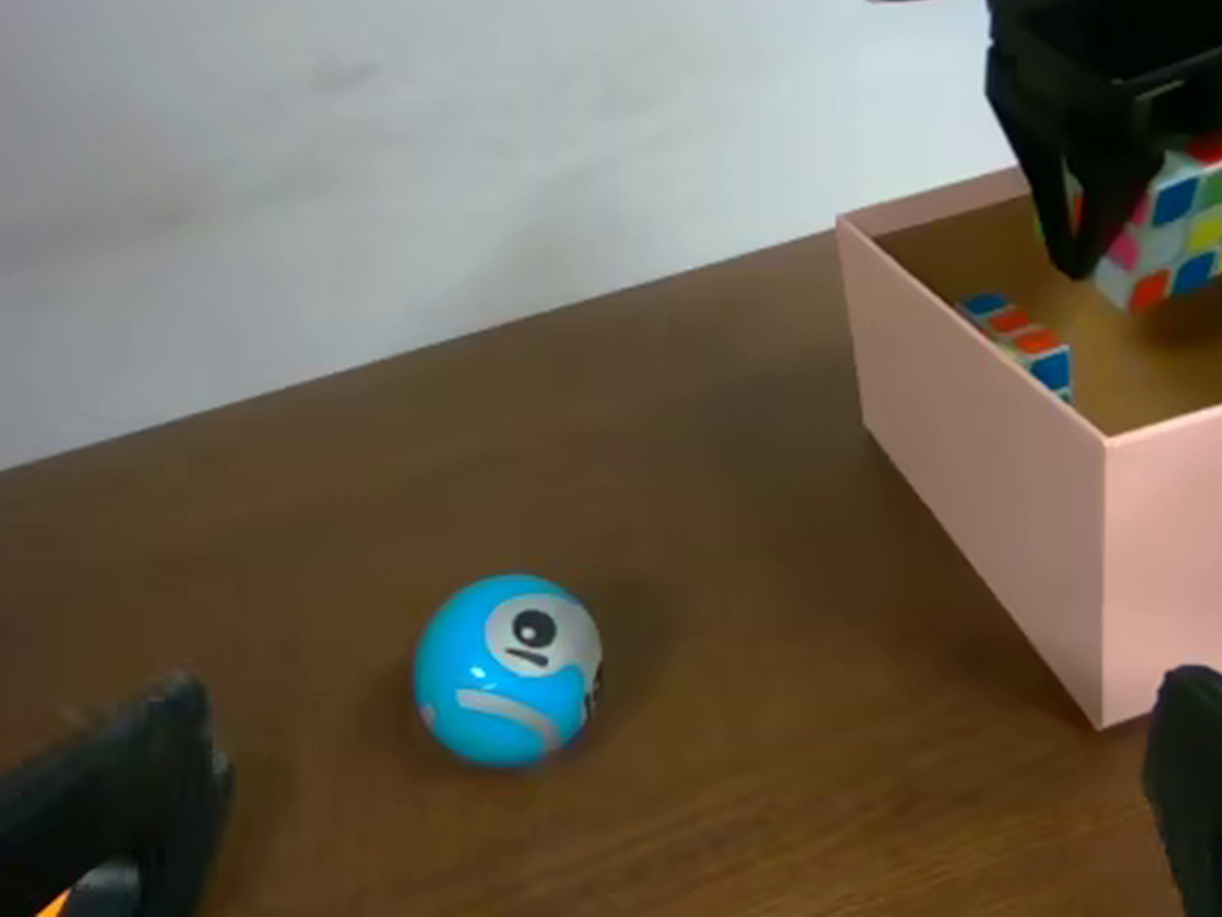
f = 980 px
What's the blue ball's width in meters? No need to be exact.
0.06
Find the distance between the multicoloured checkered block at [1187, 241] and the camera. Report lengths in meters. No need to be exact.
0.34
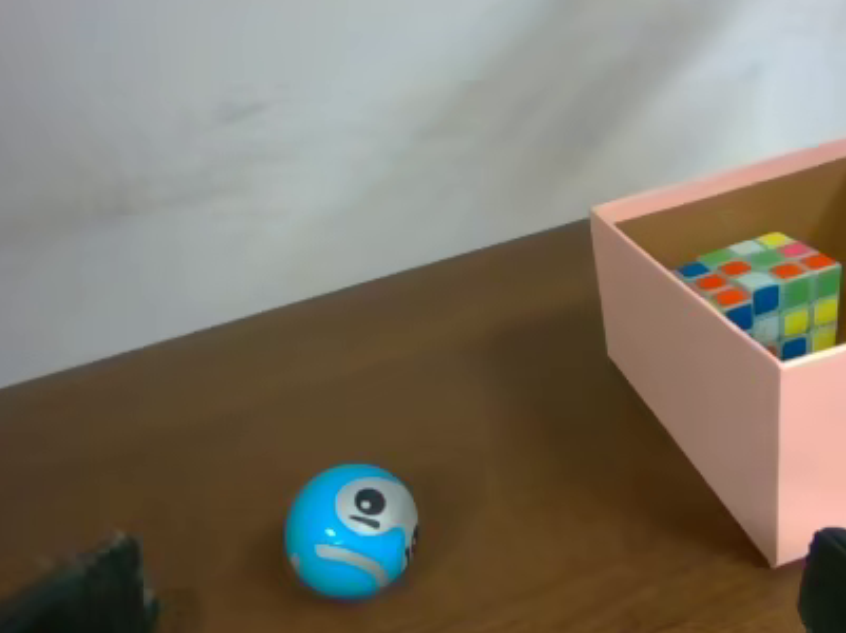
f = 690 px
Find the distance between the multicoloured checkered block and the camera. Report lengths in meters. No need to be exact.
0.37
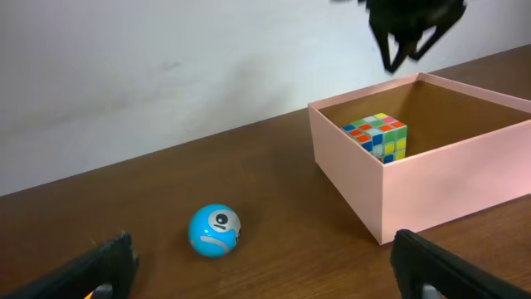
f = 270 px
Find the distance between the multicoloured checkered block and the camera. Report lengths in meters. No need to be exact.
0.37
